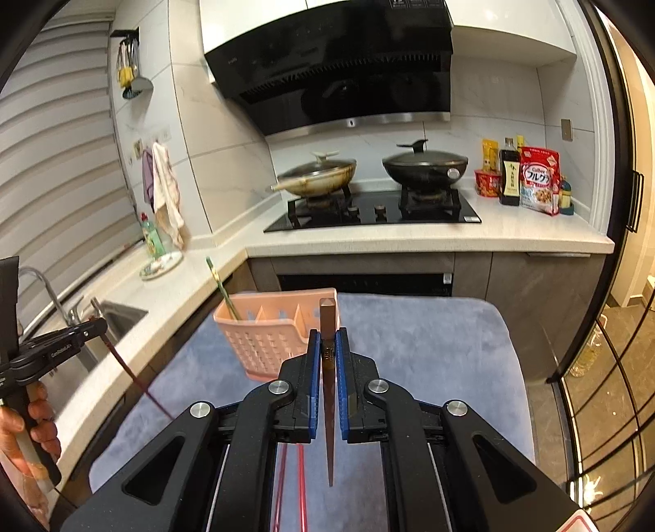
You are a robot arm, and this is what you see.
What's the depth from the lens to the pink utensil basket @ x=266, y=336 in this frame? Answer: 14 inches
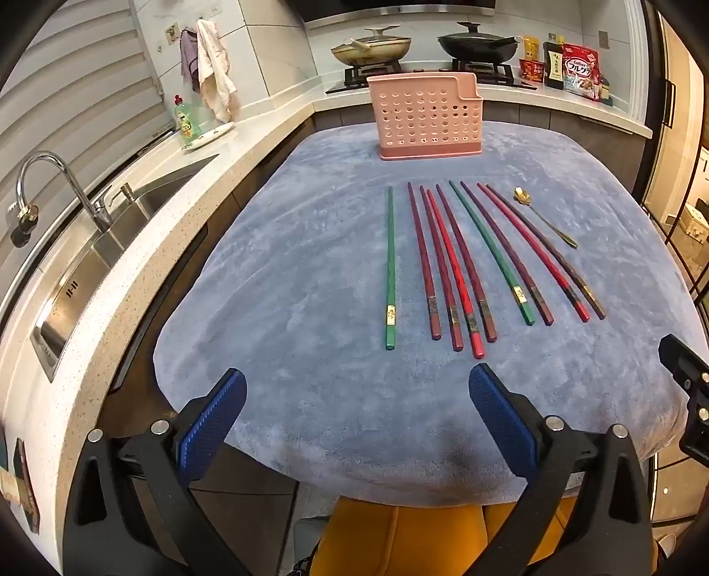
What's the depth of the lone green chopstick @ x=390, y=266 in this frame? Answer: 11 inches
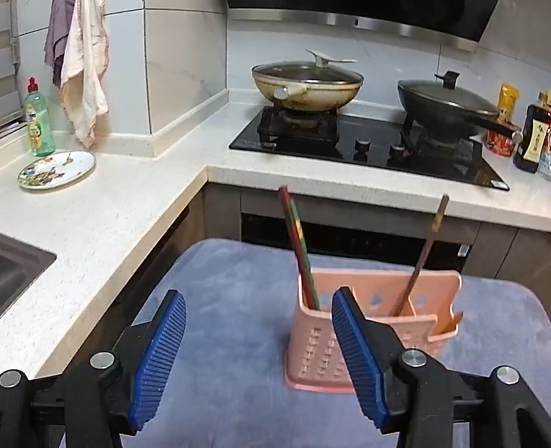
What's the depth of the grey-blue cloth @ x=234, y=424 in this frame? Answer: 13 inches
